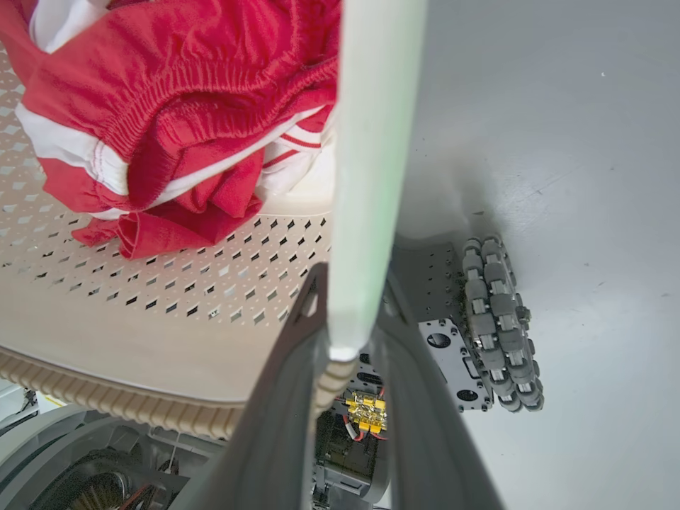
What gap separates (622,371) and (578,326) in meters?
0.121

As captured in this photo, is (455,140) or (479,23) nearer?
(479,23)

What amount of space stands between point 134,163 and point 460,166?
0.354 meters

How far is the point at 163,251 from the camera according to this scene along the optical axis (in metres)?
0.206

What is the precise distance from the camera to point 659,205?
0.378 m

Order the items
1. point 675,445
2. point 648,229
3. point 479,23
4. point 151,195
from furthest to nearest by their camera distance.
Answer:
point 675,445
point 648,229
point 479,23
point 151,195

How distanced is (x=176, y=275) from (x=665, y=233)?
0.513m

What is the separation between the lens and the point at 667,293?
17.07 inches

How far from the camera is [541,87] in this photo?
349mm

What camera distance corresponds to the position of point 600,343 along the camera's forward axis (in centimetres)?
50.6

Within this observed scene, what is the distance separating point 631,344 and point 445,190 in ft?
1.196

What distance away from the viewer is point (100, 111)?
0.517 ft

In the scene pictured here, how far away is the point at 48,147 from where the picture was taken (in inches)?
6.58

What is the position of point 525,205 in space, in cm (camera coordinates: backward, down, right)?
(-42.0, -6.1, 22.5)

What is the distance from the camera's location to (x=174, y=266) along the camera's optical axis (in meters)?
0.208

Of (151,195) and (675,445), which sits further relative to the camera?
(675,445)

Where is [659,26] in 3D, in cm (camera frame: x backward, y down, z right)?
(-29.6, -20.8, 29.1)

